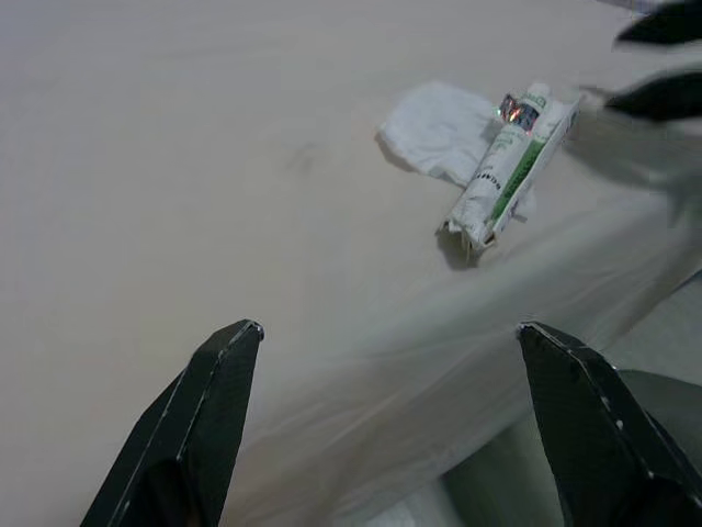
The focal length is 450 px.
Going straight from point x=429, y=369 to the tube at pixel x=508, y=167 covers 11.7 cm.
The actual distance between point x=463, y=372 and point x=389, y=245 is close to 7.0 cm.
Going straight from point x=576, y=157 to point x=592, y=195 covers 3.1 cm.
